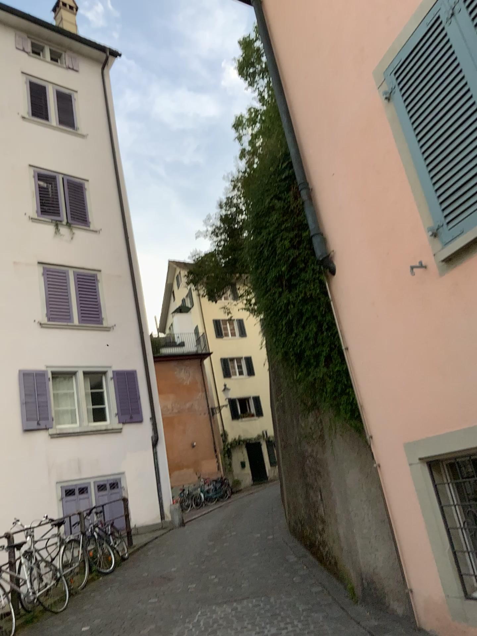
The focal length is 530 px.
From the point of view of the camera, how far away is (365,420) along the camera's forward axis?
4543mm

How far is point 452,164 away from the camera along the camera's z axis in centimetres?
334

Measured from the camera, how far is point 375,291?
4.22m

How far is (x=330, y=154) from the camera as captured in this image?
185 inches

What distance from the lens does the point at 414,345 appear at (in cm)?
380

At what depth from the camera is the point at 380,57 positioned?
3.95 meters

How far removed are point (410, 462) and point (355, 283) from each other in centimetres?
149

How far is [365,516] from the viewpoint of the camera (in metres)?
4.65

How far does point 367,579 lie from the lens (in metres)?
4.61

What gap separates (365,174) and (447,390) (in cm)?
180

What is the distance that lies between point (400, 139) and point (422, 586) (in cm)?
325

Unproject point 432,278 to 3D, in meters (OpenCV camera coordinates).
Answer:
(1.29, -0.26, 3.58)

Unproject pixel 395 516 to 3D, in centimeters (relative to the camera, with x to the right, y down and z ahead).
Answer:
(123, 158, 420)

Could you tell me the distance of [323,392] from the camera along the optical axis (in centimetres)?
493

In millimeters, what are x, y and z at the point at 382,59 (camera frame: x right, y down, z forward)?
(1053, -1888, 3922)
